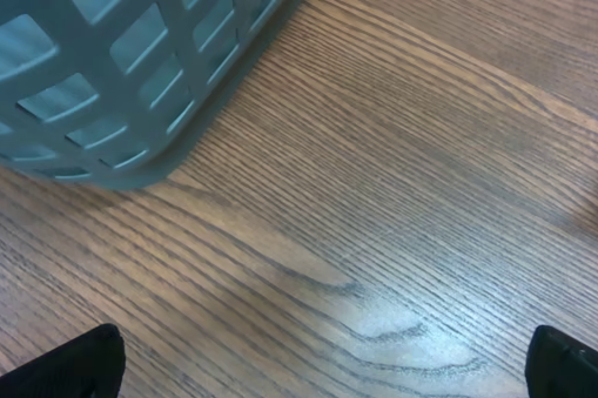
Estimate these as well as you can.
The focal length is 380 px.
> Forward gap along the approach axis between gripper tips and the basket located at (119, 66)?
2.4in
> The basket, left or right of the fingertips, and how much?
2.6in left
